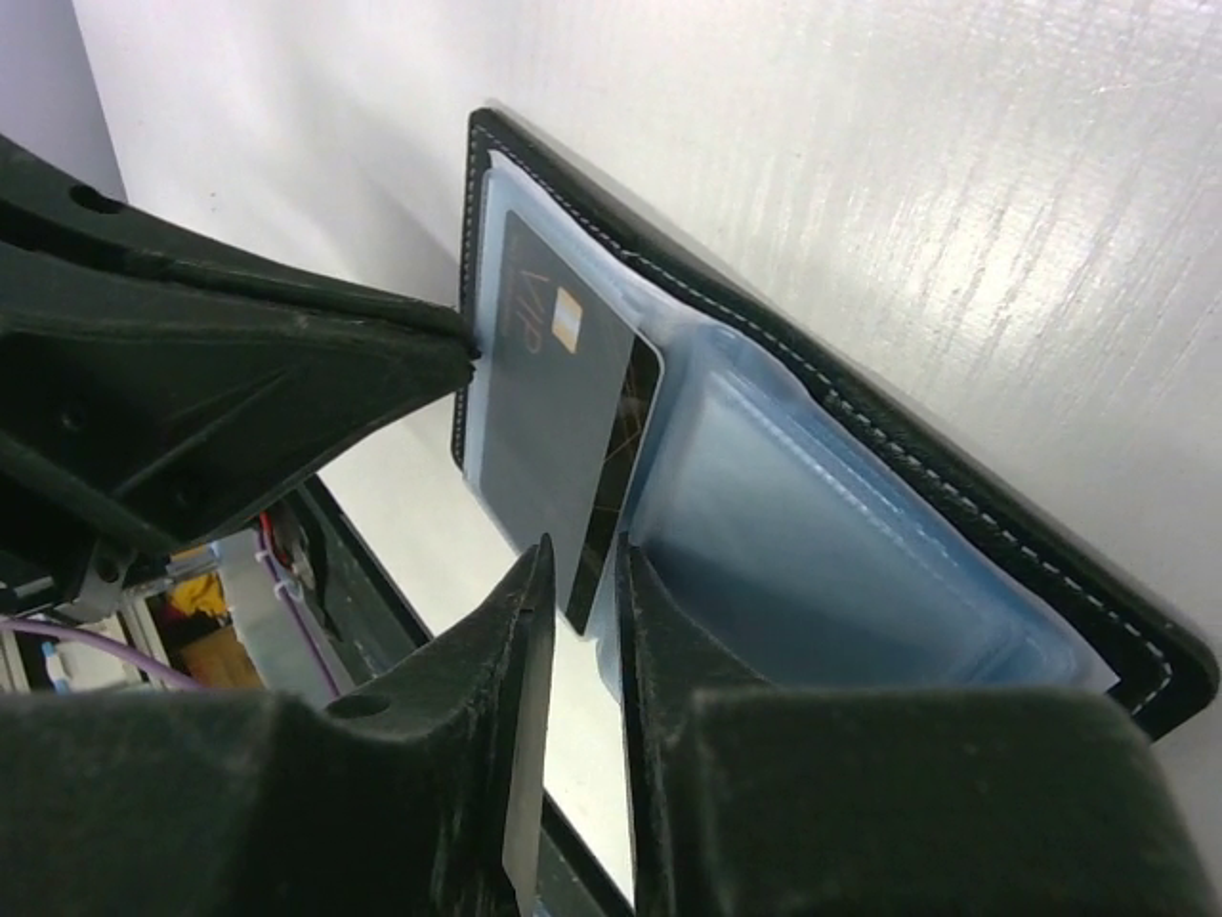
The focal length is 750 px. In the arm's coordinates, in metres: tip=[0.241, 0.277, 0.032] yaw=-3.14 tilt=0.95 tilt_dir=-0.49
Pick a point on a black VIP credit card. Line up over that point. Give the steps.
Black VIP credit card: pixel (575, 377)
Where the gripper would land: (659, 528)
Offset right in the picture: about -0.012 m
Offset up in the picture: about 0.034 m
Picture right, in the arm's axes = (cos(yaw), sin(yaw)) = (cos(-3.14), sin(-3.14)) = (-1.000, -0.002)
Picture up, in the arm's axes = (-sin(yaw), cos(yaw)) = (0.002, -1.000)
Move = offset right * picture right + offset up * picture up = -0.012 * (-1.000, -0.002) + 0.034 * (0.002, -1.000) = (0.012, -0.034) m
Goal = tip + move = (0.241, 0.277) + (0.012, -0.034) = (0.253, 0.243) m
Distance to move = sqrt(0.012^2 + (-0.034)^2) = 0.036 m
Lined up to begin with (within 0.02 m)? 0.036 >= 0.02, so no
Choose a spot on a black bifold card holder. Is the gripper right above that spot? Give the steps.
Black bifold card holder: pixel (642, 402)
Where the gripper would land: (659, 528)
Offset right in the picture: about 0.008 m, ignoring height (the point only appears left of the landing spot because of the viewpoint)
Offset up in the picture: about 0.035 m
Picture right, in the arm's axes = (cos(yaw), sin(yaw)) = (cos(-3.14), sin(-3.14)) = (-1.000, -0.002)
Picture up, in the arm's axes = (-sin(yaw), cos(yaw)) = (0.002, -1.000)
Move = offset right * picture right + offset up * picture up = 0.008 * (-1.000, -0.002) + 0.035 * (0.002, -1.000) = (-0.008, -0.035) m
Goal = tip + move = (0.241, 0.277) + (-0.008, -0.035) = (0.233, 0.242) m
Distance to move = sqrt((-0.008)^2 + (-0.035)^2) = 0.036 m
Lined up (within 0.02 m)? 0.036 >= 0.02, so no
